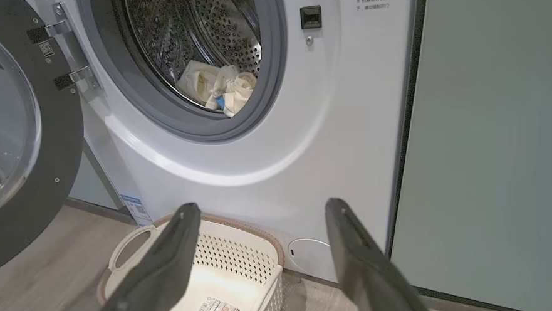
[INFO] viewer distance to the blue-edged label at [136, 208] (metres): 0.71
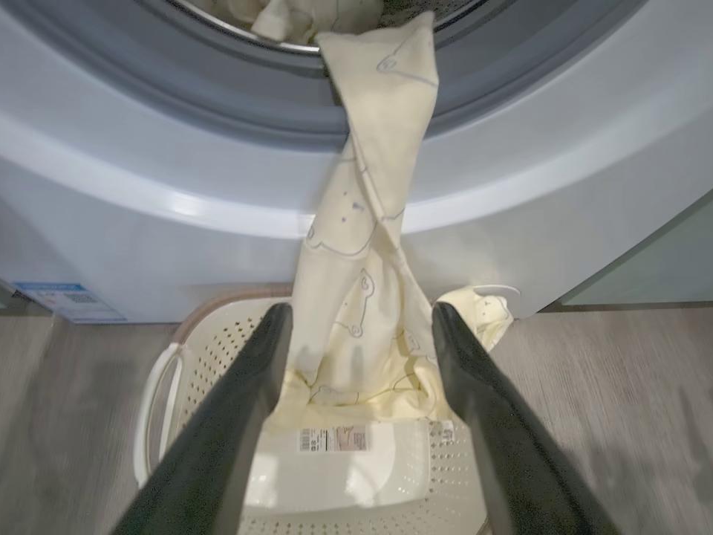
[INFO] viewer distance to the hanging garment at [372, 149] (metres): 0.21
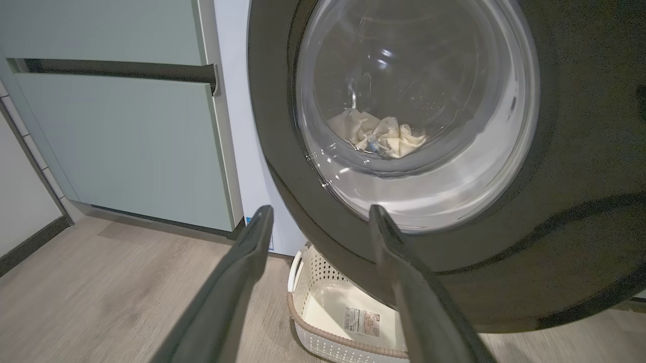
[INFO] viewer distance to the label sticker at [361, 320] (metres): 0.55
